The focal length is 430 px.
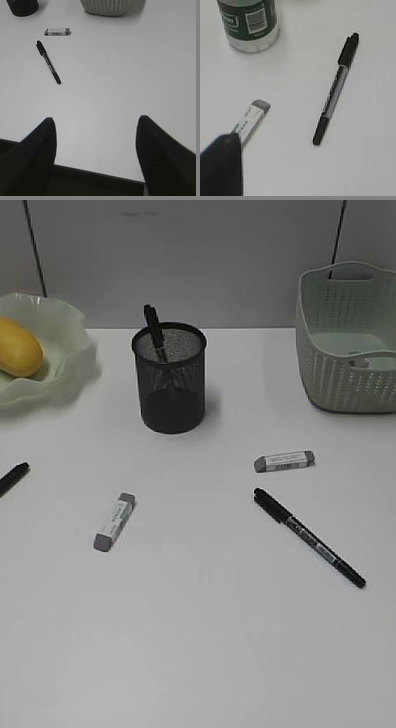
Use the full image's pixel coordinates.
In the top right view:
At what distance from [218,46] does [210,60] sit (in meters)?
0.021

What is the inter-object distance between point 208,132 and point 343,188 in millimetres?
140

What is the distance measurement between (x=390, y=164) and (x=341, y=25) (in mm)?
175

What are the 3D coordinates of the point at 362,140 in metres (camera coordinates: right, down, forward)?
(0.062, 0.040, 0.417)

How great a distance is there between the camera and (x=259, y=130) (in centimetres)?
42.9

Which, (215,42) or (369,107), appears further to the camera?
(215,42)

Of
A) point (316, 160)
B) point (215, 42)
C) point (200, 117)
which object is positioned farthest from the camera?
point (215, 42)

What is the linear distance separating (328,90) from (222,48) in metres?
0.131

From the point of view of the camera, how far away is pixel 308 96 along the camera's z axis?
0.446 metres

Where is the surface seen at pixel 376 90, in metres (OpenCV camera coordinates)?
(0.080, -0.008, 0.445)

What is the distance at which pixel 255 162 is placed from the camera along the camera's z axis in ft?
1.350

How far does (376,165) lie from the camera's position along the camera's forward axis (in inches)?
15.86

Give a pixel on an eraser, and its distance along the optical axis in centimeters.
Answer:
(250, 122), 42.3 centimeters

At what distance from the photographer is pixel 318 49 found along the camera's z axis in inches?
18.82

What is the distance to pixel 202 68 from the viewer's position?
47.2cm

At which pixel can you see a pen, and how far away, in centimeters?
[336, 87], 44.1 centimeters

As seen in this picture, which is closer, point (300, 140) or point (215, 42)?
point (300, 140)

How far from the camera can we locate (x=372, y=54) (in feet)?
1.543

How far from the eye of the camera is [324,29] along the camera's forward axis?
493mm
